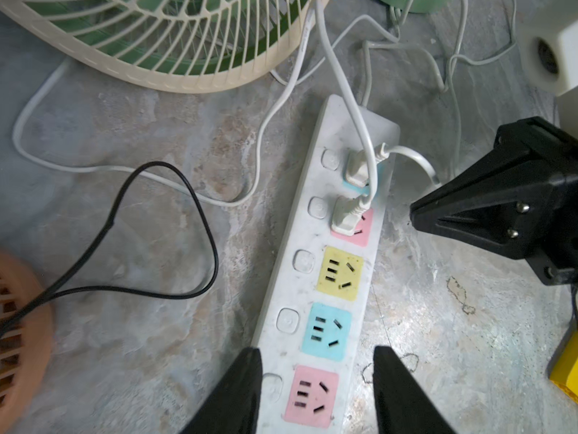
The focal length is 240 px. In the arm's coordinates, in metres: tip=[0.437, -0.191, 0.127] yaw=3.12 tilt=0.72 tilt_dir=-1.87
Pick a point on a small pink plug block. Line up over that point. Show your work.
Small pink plug block: at (315, 383)
Where the gripper would land: (290, 320)
Error right in the picture ~ 0.018 m
Error up in the picture ~ -0.041 m
Picture right, in the arm's axes = (cos(yaw), sin(yaw)) = (cos(3.12), sin(3.12)) = (-1.000, 0.022)
Picture up, in the arm's axes = (-sin(yaw), cos(yaw)) = (-0.022, -1.000)
Move = error right * picture right + error up * picture up = 0.018 * (-1.000, 0.022) + (-0.041) * (-0.022, -1.000) = (-0.017, 0.041) m
Goal = tip + move = (0.437, -0.191) + (-0.017, 0.041) = (0.420, -0.150) m
Length of the move = sqrt((-0.017)**2 + 0.041**2) = 0.044 m
Lined up before the move (within 0.02 m)? 0.044 >= 0.02, so no
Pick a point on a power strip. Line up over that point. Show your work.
Power strip: at (315, 303)
Where the gripper would land: (290, 320)
Error right in the picture ~ 0.018 m
Error up in the picture ~ 0.010 m
Picture right, in the arm's axes = (cos(yaw), sin(yaw)) = (cos(3.12), sin(3.12)) = (-1.000, 0.022)
Picture up, in the arm's axes = (-sin(yaw), cos(yaw)) = (-0.022, -1.000)
Move = error right * picture right + error up * picture up = 0.018 * (-1.000, 0.022) + 0.010 * (-0.022, -1.000) = (-0.018, -0.010) m
Goal = tip + move = (0.437, -0.191) + (-0.018, -0.010) = (0.419, -0.201) m
Length of the move = sqrt((-0.018)**2 + (-0.010)**2) = 0.021 m
Lined up before the move (within 0.02 m)? 0.021 >= 0.02, so no
